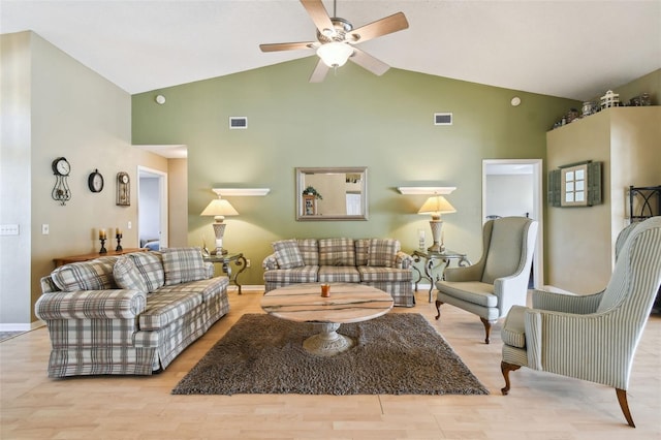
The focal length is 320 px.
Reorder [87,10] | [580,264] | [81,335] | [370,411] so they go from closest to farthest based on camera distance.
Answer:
[370,411], [81,335], [87,10], [580,264]

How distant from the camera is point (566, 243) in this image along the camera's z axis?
4.66 metres

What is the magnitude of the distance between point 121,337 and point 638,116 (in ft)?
19.4

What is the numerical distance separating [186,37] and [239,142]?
1590 millimetres

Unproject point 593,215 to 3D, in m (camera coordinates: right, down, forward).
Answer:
(3.43, -0.06, 4.14)

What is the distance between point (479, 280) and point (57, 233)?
196 inches

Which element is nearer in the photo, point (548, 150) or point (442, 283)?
point (442, 283)

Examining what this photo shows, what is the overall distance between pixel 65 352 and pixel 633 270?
3864mm

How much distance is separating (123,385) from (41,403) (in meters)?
0.46

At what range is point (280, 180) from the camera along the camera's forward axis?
5.09 metres

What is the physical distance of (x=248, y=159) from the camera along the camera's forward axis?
201 inches

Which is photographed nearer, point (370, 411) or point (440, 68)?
point (370, 411)

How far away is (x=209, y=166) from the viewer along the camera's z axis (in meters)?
5.11

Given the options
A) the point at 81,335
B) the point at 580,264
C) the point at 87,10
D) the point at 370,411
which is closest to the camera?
the point at 370,411

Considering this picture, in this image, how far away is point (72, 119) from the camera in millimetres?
3982

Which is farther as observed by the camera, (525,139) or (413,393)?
(525,139)

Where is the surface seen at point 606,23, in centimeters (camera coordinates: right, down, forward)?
(283, -201, 325)

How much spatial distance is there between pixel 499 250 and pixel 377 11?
3035 millimetres

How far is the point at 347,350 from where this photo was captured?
2775 millimetres

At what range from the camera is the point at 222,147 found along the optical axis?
5.10 m

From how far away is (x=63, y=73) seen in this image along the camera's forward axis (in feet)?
12.7

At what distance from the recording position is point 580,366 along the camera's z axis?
1.97 m

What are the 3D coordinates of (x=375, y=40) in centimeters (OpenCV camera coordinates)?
(60, -241, 427)
